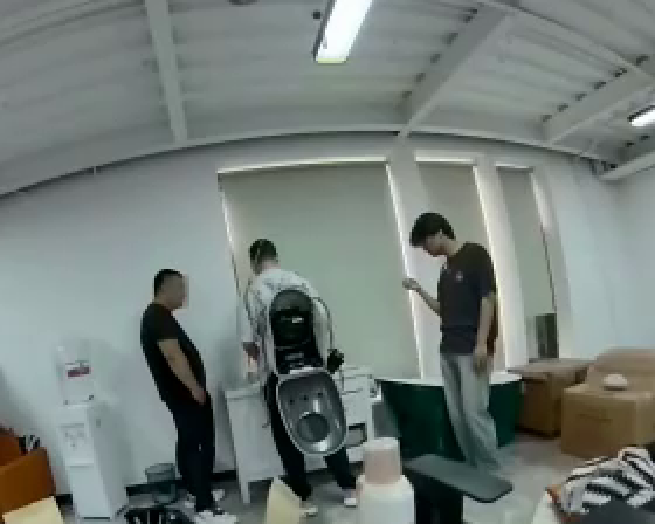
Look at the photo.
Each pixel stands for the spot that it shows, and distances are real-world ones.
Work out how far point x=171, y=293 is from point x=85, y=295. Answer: around 0.9 m
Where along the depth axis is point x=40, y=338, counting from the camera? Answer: around 2.2 m
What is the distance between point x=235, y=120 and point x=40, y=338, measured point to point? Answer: around 2.3 m
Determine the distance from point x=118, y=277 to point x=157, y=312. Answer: around 0.8 m
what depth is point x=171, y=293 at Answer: around 2.2 m
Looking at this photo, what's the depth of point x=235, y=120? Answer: around 2.9 m
